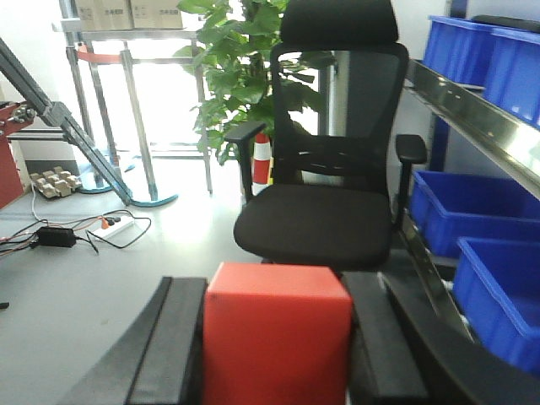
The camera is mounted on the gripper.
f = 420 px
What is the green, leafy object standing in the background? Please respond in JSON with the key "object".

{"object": "plant"}

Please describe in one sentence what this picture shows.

A gripper holds a red block-like object in the foreground, with an office chair, a leafy plant, plastic bins and metal frames in the room beyond.

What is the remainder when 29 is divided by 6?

The remainder is 5

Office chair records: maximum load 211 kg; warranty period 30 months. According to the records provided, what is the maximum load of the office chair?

The maximum load of the office chair is 211 kg.

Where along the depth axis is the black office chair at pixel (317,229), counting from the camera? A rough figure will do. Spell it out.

one hundred twenty-six centimetres

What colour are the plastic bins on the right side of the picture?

Blue

